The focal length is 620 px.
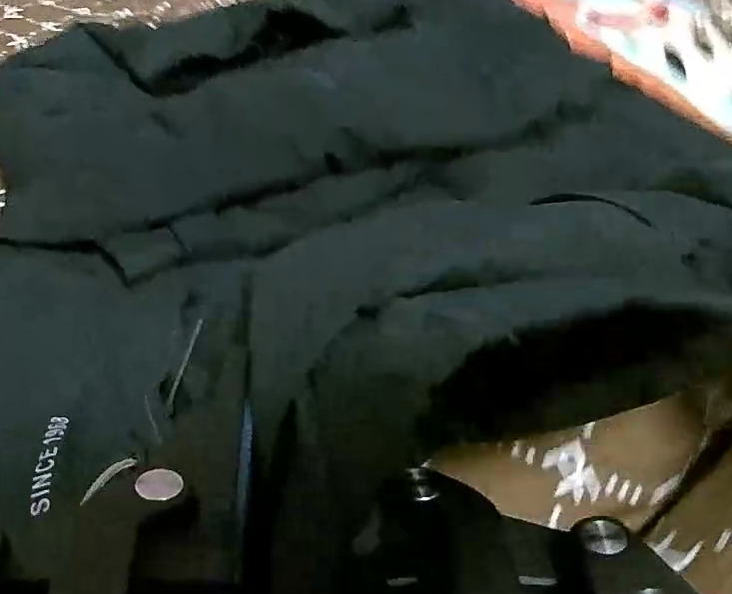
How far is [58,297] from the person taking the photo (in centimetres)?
31.5

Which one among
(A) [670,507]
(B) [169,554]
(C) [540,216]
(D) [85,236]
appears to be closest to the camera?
(B) [169,554]

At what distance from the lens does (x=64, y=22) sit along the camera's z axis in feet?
2.321

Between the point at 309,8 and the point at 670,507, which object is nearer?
the point at 670,507

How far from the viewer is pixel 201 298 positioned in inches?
12.68

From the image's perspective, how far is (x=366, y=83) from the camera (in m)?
0.411

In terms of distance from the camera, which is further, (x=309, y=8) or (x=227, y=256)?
(x=309, y=8)

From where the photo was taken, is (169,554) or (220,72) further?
(220,72)

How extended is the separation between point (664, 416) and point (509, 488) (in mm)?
88

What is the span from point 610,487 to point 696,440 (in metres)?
0.054

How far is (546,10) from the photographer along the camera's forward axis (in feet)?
2.516

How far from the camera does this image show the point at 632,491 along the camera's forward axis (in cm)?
24.9

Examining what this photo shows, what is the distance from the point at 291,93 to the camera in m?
0.398

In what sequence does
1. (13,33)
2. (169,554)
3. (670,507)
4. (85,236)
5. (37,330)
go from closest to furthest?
(169,554), (670,507), (37,330), (85,236), (13,33)

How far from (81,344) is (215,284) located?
0.081m

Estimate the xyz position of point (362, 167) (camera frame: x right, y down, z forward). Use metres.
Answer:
(-0.002, -0.082, 0.386)

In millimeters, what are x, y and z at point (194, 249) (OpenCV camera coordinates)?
(-101, -27, 351)

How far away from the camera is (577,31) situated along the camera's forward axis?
0.706 meters

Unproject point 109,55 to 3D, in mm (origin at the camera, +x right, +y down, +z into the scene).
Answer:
(-212, -200, 451)

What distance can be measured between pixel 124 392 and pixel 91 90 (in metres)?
0.283

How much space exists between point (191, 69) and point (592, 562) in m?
0.467

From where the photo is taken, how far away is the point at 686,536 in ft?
0.756

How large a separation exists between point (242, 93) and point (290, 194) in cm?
8.8
